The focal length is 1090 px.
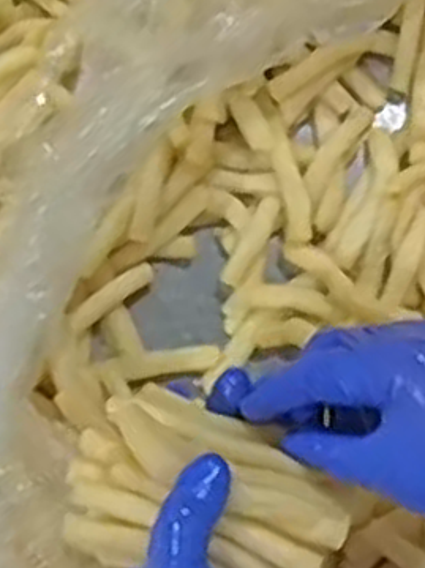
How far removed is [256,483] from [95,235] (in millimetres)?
220

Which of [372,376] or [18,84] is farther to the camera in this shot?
[18,84]

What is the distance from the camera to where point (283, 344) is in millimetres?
622

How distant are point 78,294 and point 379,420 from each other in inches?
10.02

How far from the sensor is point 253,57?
0.616 metres

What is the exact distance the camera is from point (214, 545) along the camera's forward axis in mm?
457

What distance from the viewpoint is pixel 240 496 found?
45.6 centimetres

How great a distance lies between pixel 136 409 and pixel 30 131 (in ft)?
0.757

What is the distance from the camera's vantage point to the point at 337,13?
2.001ft

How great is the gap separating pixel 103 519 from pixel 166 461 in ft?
0.122

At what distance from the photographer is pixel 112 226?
0.631 metres

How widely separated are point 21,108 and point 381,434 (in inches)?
12.10

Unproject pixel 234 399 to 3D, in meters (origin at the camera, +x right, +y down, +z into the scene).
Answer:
(0.010, 0.051, 0.482)

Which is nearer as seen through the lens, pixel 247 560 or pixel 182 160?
pixel 247 560

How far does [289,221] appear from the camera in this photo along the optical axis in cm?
63.0

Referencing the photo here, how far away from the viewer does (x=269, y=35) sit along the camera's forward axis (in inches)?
24.19

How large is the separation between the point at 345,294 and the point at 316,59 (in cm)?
14.5

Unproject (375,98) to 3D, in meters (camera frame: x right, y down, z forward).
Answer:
(0.100, -0.114, 0.658)

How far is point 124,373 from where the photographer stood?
0.627m

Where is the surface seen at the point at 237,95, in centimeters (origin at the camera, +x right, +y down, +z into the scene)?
(1.5, -11.2, 64.1)
